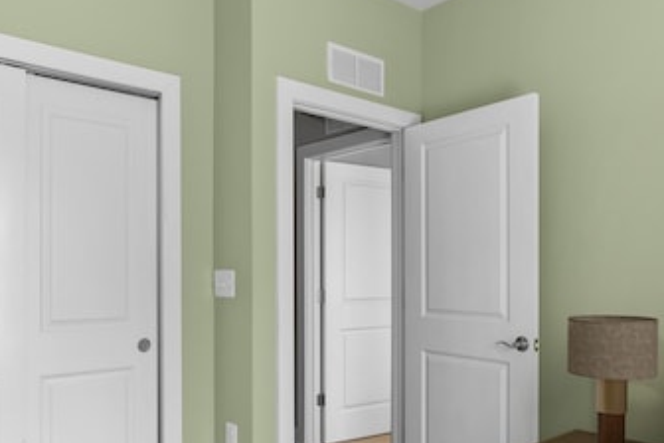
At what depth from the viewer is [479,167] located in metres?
3.10

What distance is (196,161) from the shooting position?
10.0 feet

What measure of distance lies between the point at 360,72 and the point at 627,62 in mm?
1263

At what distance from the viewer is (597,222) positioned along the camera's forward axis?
9.40ft

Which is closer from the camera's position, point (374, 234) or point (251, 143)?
point (251, 143)

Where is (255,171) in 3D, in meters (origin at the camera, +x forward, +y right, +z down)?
(2.89, -0.34, -0.22)

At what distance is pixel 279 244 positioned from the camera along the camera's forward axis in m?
2.97

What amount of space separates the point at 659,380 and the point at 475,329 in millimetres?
825

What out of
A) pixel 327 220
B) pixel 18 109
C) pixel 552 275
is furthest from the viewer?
pixel 327 220

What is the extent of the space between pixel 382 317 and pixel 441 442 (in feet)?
5.39

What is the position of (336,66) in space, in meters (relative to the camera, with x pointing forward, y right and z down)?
(3.27, 0.03, -0.77)

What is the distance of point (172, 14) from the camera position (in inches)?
120

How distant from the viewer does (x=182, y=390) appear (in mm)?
2944

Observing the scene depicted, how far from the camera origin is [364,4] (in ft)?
11.3

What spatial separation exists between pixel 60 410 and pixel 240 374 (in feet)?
2.51

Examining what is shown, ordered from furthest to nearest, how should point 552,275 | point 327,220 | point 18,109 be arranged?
point 327,220 > point 552,275 > point 18,109

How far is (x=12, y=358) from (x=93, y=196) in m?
0.74

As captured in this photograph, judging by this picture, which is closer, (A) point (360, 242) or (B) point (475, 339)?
(B) point (475, 339)

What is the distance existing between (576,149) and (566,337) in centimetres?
87

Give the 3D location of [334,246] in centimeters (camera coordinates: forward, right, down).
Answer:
(458, 2, 19)

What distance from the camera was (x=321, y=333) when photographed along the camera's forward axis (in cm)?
449

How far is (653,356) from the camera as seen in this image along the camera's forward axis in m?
2.32
